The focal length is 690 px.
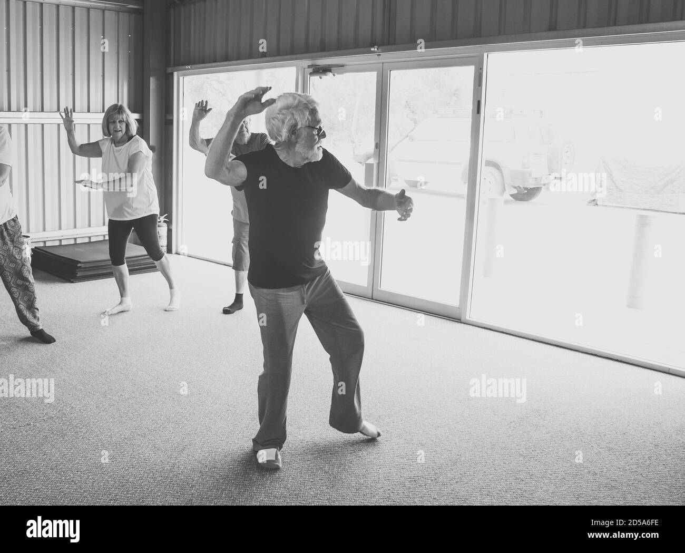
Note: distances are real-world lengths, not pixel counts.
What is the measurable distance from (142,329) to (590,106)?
4617 millimetres

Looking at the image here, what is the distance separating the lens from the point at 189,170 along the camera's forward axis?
861 cm

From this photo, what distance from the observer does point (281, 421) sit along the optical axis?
125 inches

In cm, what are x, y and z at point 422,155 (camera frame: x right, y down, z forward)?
(72, -108, 616)

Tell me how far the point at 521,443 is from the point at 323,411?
1082 mm

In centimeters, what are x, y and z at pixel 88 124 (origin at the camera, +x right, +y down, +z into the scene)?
(-292, -174, 794)

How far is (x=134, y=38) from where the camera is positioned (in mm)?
8227

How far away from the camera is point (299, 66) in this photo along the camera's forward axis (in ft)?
22.2

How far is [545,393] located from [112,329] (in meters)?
3.21

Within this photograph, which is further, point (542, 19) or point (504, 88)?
point (504, 88)

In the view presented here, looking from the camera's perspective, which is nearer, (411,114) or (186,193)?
(411,114)

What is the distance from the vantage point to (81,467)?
3.13 metres

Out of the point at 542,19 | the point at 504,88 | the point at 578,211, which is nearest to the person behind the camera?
the point at 542,19

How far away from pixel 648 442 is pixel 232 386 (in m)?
2.35

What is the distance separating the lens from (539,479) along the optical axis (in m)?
3.12

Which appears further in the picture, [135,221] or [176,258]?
[176,258]

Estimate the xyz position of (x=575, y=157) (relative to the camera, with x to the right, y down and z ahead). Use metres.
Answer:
(2.32, -1.19, 6.90)

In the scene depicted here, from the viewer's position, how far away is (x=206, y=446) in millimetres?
3391

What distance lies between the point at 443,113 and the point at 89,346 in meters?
3.44

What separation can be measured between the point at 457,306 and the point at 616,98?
2.56m

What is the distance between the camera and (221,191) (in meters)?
8.98

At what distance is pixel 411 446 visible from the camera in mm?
3457
